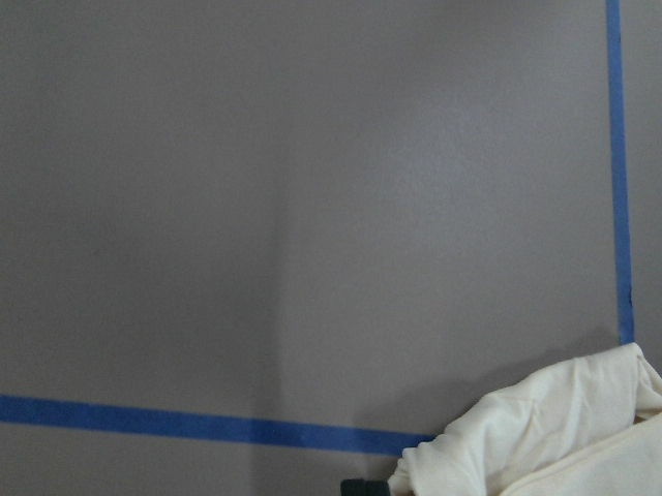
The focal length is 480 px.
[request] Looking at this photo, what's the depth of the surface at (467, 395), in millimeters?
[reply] Roughly 228 millimeters.
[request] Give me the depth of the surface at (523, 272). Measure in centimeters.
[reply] 24.8 centimeters or so.
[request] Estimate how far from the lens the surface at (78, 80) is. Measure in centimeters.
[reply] 21.8 centimeters from the camera.
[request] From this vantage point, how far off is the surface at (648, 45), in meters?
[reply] About 0.298 meters from the camera.
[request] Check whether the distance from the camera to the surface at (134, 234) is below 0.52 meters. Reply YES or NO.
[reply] YES
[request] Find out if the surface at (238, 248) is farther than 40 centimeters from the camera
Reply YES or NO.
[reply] NO
